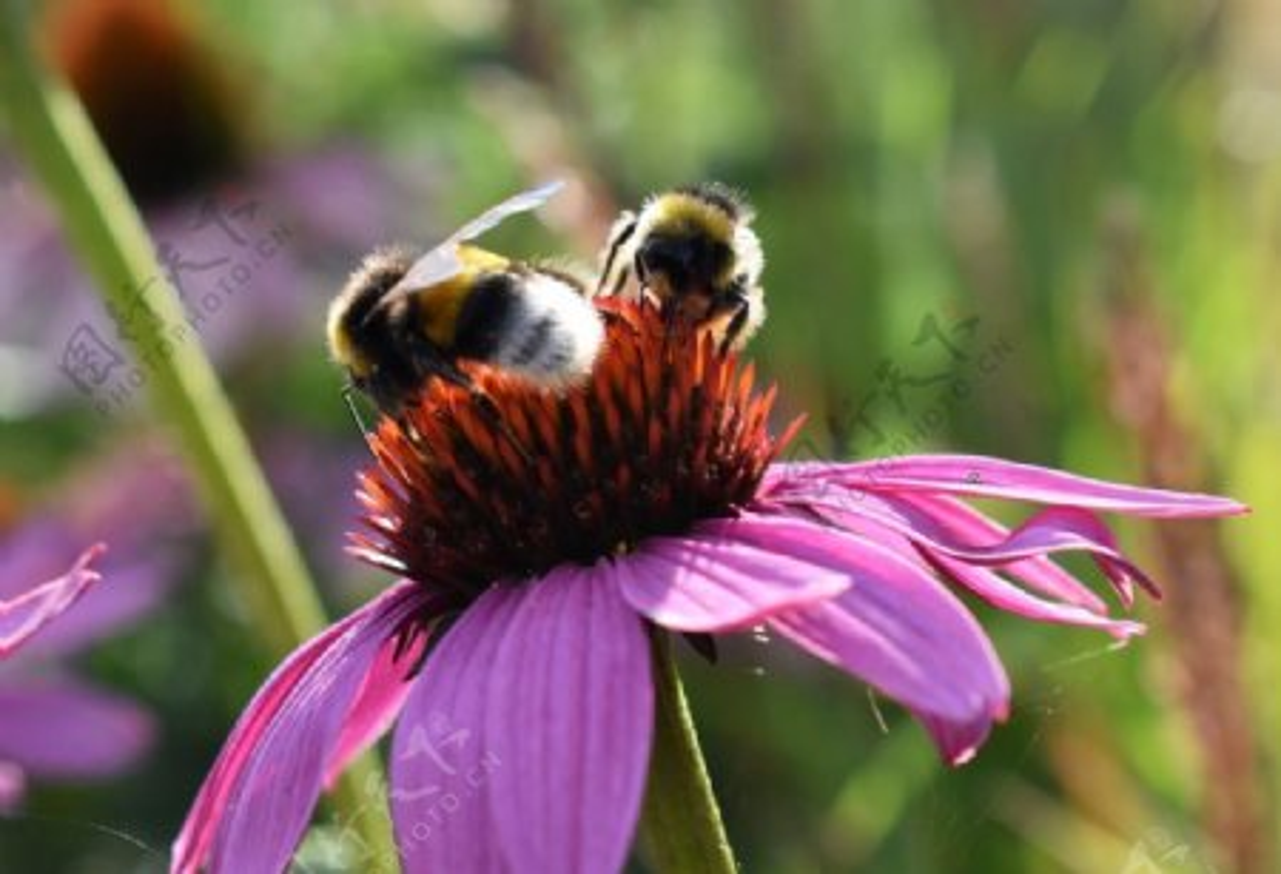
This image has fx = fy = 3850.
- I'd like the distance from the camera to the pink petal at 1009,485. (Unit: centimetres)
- About 26.8 centimetres.
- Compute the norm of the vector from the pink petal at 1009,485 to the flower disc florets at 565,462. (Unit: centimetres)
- About 3.3 centimetres.
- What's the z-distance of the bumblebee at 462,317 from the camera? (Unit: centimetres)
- About 27.4 centimetres.
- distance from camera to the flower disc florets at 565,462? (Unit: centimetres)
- About 27.8 centimetres.
